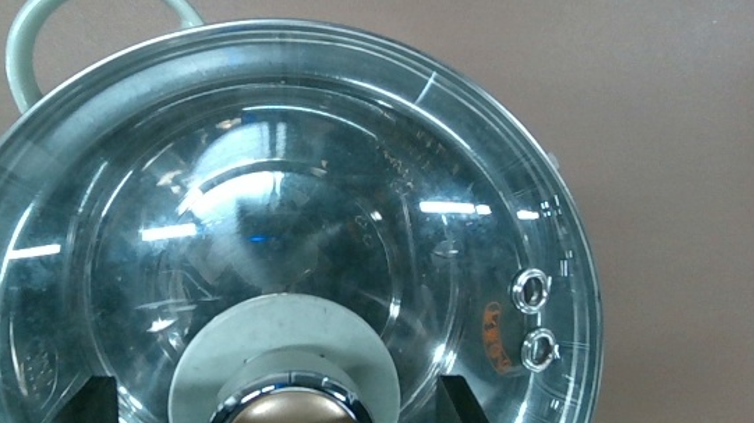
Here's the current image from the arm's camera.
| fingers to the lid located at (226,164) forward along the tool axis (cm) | 3.5 |
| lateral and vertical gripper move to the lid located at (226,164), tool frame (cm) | 2.0 to the left, then 6.6 up |
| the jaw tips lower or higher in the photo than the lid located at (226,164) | lower |
